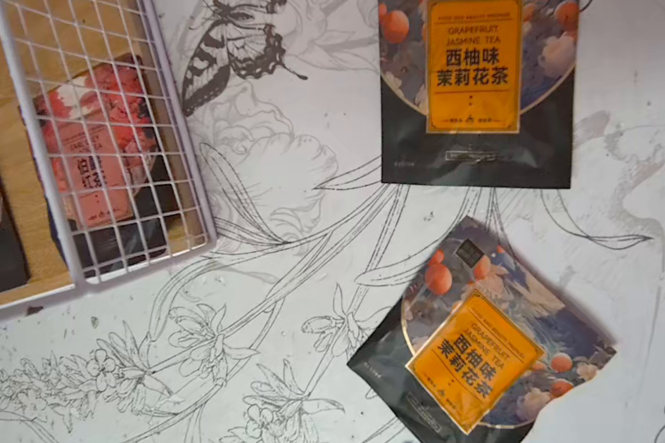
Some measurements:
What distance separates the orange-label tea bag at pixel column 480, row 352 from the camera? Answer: approx. 20 cm
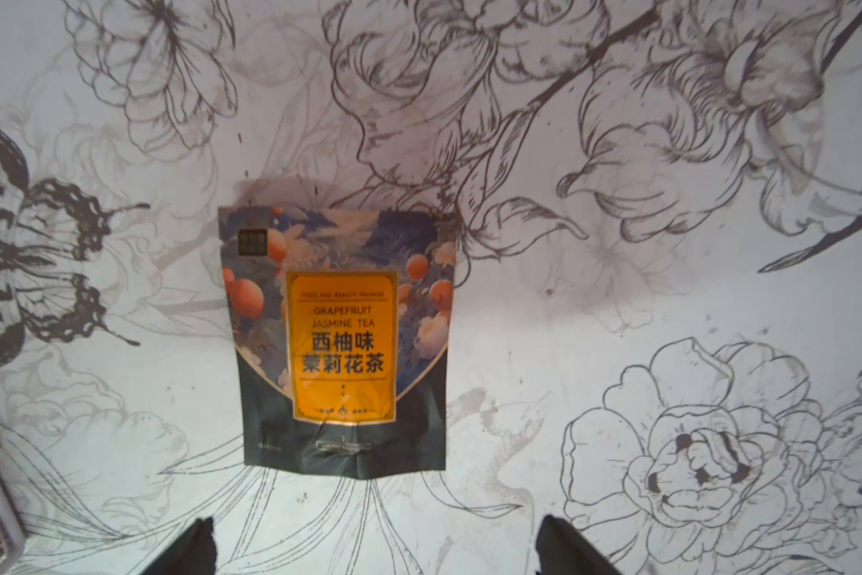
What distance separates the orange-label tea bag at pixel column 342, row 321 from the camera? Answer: approx. 14 cm
